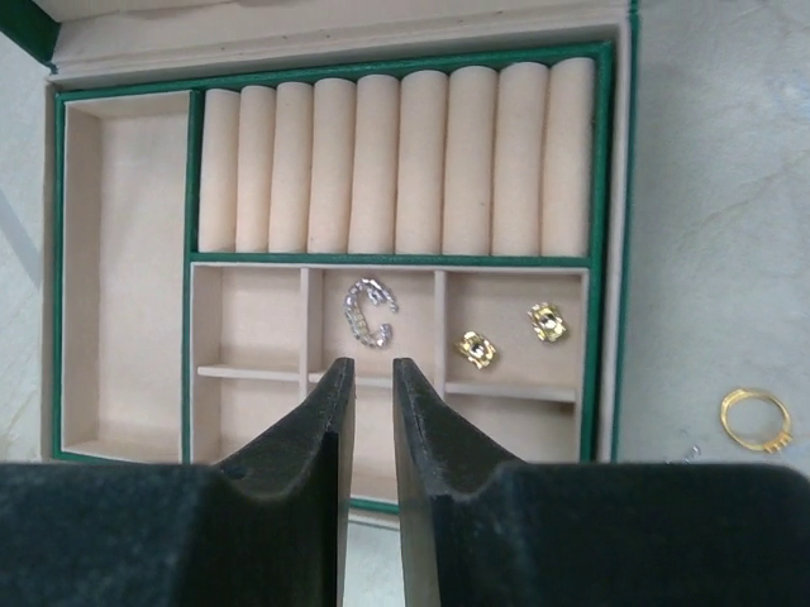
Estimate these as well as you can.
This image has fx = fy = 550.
Numbering the items starting from the image's left edge, which gets number 1, the gold stud @ (x=473, y=347) or the jewelry @ (x=746, y=392)? the gold stud
Spin the picture a full turn in its own plane. Which side of the gold stud @ (x=473, y=347) is the jewelry @ (x=746, y=392) on then, left or right? right
